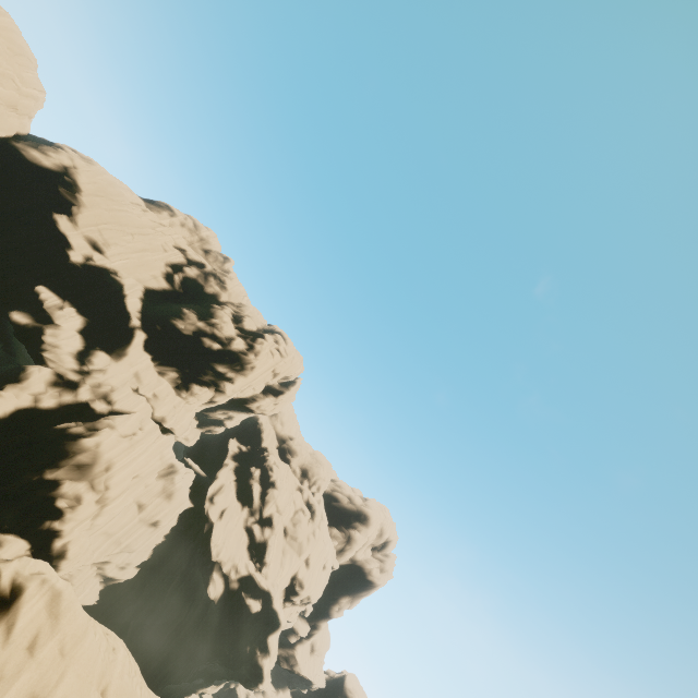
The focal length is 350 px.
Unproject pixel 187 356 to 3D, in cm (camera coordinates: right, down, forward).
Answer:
(-1853, 81, 3994)

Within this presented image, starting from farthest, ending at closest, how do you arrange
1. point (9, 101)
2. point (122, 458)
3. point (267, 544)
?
point (267, 544)
point (9, 101)
point (122, 458)

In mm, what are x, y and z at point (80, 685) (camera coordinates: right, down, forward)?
(-7420, 9287, 9633)

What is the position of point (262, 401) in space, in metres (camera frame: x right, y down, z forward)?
(-12.15, 7.41, 48.91)

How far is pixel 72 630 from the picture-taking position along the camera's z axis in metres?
10.0

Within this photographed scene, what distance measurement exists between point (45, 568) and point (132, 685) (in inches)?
183

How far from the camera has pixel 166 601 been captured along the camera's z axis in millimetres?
37625

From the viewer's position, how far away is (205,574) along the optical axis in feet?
132

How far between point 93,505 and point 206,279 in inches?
1179

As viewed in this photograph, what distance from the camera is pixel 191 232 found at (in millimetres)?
54219

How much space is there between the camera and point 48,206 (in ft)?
120

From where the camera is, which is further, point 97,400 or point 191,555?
point 191,555

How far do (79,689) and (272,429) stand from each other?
198ft

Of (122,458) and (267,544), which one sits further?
(267,544)

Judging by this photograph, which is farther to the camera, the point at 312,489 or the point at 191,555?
the point at 312,489

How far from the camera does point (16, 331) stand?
30922 mm

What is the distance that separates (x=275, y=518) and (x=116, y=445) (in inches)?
1111

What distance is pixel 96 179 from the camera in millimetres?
39844

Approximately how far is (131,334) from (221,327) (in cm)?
947

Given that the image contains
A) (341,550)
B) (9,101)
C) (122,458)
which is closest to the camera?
(122,458)

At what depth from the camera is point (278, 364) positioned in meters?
47.2

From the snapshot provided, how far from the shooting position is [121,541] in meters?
34.8

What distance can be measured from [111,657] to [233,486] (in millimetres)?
41938
